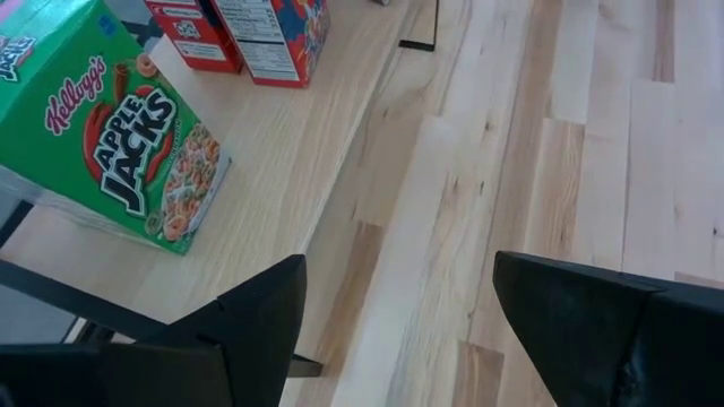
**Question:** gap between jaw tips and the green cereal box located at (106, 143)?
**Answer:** 13.7 cm

